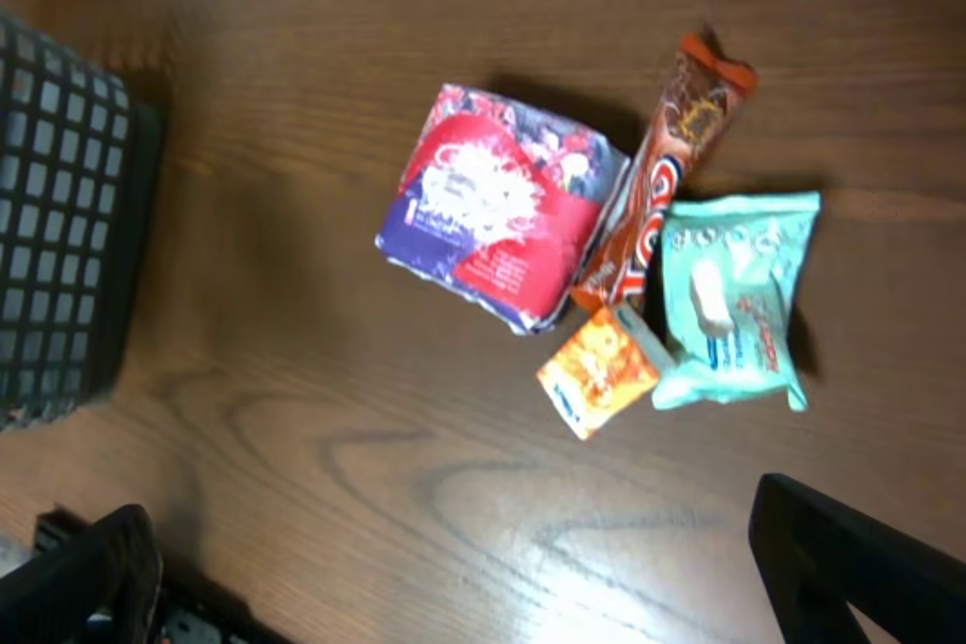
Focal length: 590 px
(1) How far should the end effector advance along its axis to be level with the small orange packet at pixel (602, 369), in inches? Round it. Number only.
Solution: 9
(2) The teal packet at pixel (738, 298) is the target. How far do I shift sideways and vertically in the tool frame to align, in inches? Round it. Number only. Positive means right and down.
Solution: (+6, +2)
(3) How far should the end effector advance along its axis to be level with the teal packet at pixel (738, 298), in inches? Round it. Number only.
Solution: 9
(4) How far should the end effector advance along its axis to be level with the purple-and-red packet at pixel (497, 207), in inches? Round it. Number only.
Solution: 11
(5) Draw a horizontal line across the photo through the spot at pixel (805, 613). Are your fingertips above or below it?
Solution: above
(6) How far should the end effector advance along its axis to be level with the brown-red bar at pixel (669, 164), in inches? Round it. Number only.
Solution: 11
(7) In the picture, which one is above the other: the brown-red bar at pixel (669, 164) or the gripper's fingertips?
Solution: the brown-red bar at pixel (669, 164)
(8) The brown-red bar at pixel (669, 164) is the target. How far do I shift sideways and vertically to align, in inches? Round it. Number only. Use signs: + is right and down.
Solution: (+5, -1)
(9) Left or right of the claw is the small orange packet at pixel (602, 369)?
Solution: right
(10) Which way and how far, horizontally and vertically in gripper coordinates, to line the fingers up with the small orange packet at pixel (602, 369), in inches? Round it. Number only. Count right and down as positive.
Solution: (+4, +4)
